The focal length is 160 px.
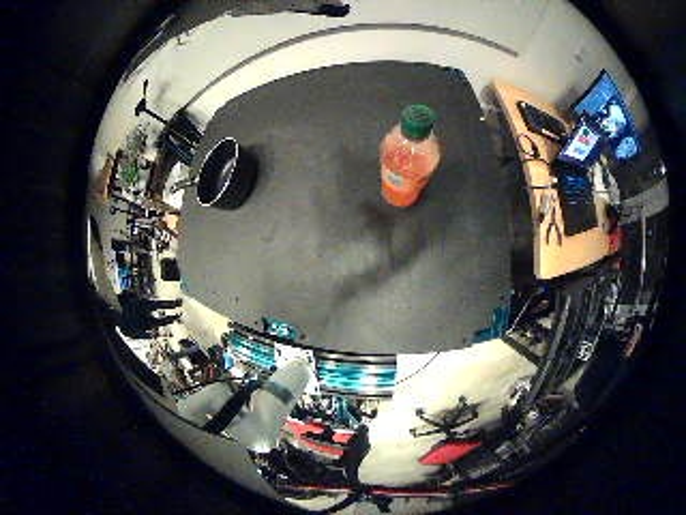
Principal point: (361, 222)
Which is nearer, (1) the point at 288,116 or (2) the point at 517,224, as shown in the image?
(1) the point at 288,116

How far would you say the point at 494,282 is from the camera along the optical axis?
0.970 ft

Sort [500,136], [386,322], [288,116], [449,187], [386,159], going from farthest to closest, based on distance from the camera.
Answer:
[500,136] → [288,116] → [449,187] → [386,322] → [386,159]

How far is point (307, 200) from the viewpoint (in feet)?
1.18

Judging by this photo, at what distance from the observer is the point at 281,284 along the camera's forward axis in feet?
1.07

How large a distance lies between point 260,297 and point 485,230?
553mm

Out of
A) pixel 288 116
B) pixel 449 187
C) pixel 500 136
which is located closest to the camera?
pixel 449 187

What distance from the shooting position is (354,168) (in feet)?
1.20

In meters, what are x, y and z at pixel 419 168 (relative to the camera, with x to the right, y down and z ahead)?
(0.050, -0.058, 0.175)

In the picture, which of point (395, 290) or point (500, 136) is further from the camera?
point (500, 136)

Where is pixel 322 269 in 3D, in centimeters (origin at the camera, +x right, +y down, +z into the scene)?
(-11.1, 10.5, 32.8)

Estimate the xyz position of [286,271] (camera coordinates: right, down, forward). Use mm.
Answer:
(-203, 117, 332)

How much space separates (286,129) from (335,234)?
0.36 metres

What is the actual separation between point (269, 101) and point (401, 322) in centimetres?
80.8

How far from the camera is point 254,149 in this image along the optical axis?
0.41m

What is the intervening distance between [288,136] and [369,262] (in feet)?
1.36

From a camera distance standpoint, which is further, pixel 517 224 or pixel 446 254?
pixel 517 224

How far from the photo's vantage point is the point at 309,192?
363 millimetres

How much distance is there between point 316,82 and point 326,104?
0.503 feet

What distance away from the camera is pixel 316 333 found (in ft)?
0.99

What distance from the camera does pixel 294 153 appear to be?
389mm

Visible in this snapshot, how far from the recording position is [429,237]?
0.33m

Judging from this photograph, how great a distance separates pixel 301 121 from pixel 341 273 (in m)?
0.44
